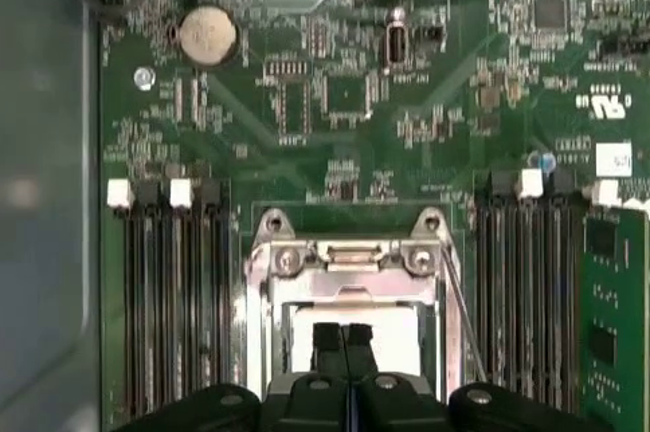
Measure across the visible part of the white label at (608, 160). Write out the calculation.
Real span ≈ 1.3 cm
Edges: (595, 160), (631, 160)
Span in pixels = 631 − 595 = 36 px
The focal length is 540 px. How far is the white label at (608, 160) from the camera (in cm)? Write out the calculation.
Depth = focal length × real span ÷ span in pixels = 540 × 1.3 ÷ 36 = 19.5 cm
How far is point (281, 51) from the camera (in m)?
0.191
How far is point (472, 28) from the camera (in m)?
0.191
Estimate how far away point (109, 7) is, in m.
0.175
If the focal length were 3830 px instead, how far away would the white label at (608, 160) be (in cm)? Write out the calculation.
Depth = focal length × real span ÷ span in pixels = 3830 × 1.3 ÷ 36 = 138.3 cm
